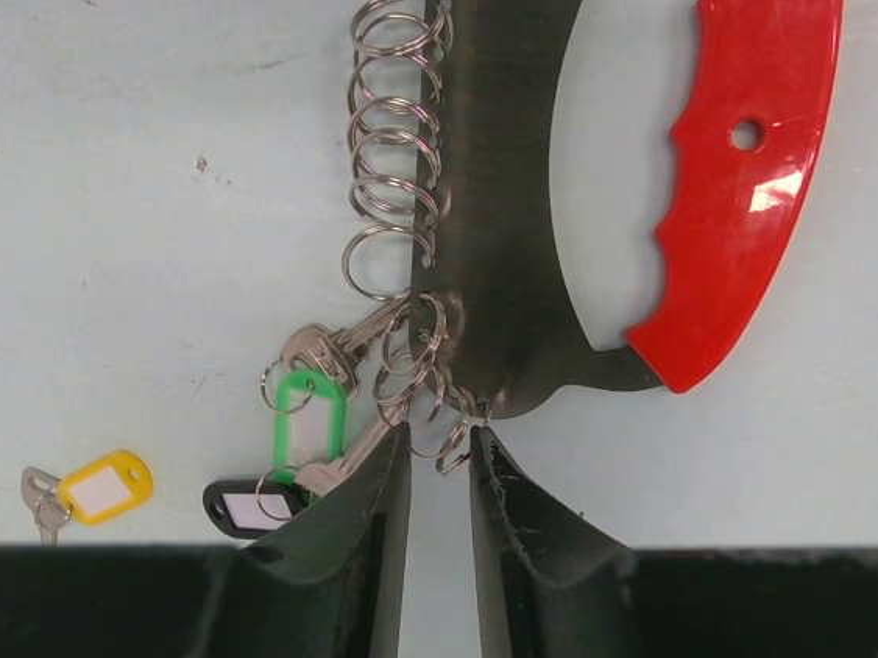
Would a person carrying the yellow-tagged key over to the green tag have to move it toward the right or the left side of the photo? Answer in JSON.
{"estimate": "right"}
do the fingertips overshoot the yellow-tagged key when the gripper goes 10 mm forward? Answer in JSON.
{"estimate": false}
